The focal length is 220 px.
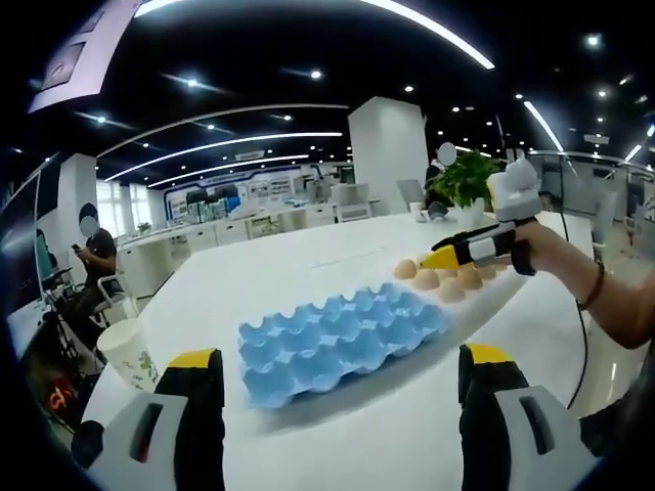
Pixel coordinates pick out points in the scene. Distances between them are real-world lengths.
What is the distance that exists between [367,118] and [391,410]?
420.9 centimetres

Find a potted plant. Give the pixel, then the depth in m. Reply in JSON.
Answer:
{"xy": [466, 179], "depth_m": 0.744}

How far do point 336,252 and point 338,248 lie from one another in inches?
2.03

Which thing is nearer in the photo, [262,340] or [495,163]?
[262,340]

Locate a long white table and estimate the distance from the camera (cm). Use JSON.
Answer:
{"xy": [307, 271], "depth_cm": 53.5}

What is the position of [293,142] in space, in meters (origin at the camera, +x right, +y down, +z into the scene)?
(-1.197, -2.949, 5.438)

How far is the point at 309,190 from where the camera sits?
11.872 feet

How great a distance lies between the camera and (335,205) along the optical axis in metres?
3.298

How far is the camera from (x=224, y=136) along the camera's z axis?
4165 mm

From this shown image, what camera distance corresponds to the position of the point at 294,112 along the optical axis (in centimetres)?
390.1

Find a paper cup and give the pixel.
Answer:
(129, 353)

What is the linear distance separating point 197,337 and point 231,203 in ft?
11.455

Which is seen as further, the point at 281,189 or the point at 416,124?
the point at 281,189

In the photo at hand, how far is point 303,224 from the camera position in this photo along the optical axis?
306.4cm

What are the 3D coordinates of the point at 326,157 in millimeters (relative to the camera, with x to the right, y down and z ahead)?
(-276, -2694, 5965)

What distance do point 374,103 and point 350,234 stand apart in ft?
11.262

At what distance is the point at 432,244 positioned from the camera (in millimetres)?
629

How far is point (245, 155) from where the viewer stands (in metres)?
5.137

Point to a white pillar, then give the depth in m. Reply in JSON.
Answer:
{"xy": [387, 153], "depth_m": 3.389}

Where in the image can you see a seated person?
(94,261)

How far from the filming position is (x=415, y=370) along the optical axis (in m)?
0.196

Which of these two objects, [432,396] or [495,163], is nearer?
[432,396]
